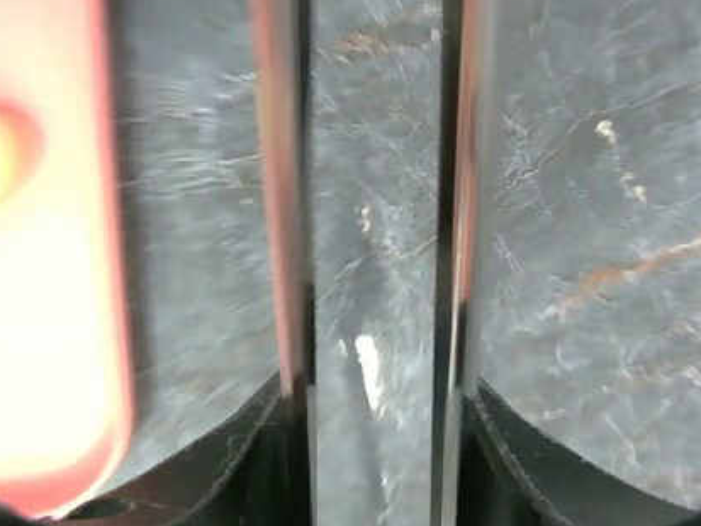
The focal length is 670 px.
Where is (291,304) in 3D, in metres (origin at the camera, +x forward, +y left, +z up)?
(0.209, 0.018, -0.013)

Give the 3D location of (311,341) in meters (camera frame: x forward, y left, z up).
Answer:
(0.212, 0.012, -0.025)

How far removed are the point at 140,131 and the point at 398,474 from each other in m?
0.137

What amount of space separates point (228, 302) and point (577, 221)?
0.378 feet

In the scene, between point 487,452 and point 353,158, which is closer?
point 487,452

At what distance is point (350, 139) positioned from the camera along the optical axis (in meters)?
0.201

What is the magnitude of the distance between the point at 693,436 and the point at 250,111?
19.4cm

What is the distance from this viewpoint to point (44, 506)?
20.1cm

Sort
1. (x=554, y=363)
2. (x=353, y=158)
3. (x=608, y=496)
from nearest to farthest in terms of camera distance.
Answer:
(x=608, y=496), (x=353, y=158), (x=554, y=363)

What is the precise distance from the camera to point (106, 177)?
0.188 m

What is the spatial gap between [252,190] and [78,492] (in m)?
0.105

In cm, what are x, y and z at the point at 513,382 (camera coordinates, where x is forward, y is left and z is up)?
(22.3, -5.6, -4.1)

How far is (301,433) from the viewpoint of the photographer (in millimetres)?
132

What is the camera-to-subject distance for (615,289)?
0.724 ft

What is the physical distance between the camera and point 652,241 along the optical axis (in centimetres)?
21.9

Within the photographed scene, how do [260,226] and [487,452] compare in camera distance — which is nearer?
[487,452]

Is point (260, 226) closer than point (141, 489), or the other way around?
point (141, 489)

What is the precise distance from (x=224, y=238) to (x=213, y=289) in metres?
0.016

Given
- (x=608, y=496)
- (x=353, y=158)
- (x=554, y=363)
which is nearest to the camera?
(x=608, y=496)

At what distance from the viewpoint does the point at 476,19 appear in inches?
7.82

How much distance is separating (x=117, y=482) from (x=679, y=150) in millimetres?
212

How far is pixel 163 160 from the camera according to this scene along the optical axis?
19.6 centimetres

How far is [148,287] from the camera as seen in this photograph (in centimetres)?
20.2
